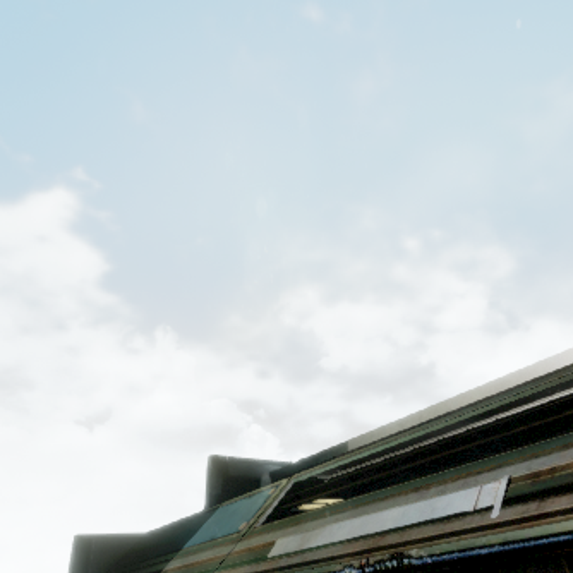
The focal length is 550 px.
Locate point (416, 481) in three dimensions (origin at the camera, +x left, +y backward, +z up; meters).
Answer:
(-0.81, -3.35, -1.19)

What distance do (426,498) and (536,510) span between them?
2.80 ft

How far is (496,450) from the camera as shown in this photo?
755cm

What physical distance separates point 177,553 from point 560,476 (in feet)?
14.7

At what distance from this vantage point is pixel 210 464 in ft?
28.7

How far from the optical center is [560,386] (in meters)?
4.56

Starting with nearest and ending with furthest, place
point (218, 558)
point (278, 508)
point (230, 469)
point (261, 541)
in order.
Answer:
1. point (261, 541)
2. point (218, 558)
3. point (278, 508)
4. point (230, 469)

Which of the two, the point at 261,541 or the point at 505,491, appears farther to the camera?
the point at 261,541

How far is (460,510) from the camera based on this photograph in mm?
2727

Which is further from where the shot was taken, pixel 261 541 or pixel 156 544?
pixel 156 544

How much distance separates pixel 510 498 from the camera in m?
2.51

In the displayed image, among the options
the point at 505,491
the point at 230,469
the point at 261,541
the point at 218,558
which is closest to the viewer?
the point at 505,491

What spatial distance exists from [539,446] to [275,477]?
683cm

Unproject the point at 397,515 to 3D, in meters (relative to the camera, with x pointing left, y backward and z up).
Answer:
(-0.65, -3.14, -1.31)

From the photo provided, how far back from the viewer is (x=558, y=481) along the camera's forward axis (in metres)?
2.36

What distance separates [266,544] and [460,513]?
6.50 feet

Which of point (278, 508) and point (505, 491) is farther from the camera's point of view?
point (278, 508)

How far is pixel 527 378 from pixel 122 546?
560cm

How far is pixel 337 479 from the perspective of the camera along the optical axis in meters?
5.45

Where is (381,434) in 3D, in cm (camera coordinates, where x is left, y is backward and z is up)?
(-129, -717, -194)

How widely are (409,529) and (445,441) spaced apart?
5.32ft

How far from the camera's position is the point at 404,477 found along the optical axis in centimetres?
881

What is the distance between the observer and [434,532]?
2.73m
